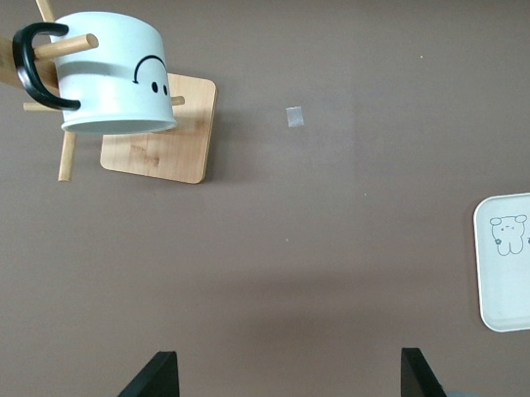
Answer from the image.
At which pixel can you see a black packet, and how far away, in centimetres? I don't see a black packet.
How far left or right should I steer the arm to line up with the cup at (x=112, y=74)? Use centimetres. Left by 15.1 cm.
